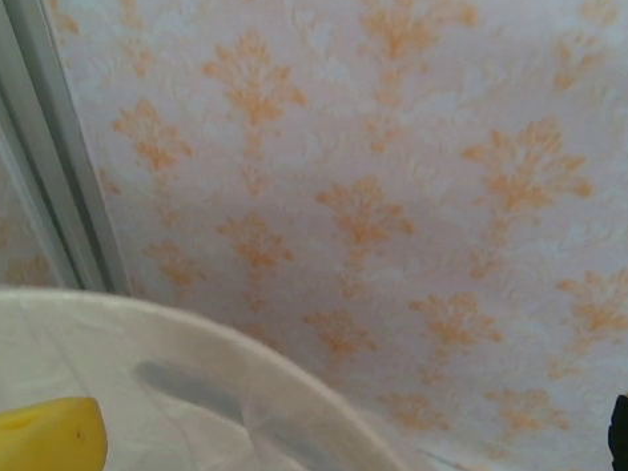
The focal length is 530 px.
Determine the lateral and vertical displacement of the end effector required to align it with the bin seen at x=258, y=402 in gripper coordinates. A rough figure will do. 1 inch to the left, 2 inches down.
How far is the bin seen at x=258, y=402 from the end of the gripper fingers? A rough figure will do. Approximately 3 inches.
